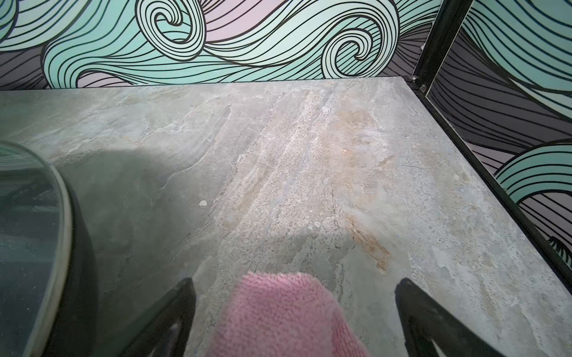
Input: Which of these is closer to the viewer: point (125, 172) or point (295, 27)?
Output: Point (125, 172)
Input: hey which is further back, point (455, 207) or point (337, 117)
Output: Point (337, 117)
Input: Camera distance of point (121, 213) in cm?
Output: 20 centimetres
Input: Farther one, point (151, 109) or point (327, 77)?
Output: Point (327, 77)
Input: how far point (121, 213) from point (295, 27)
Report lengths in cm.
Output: 37 centimetres
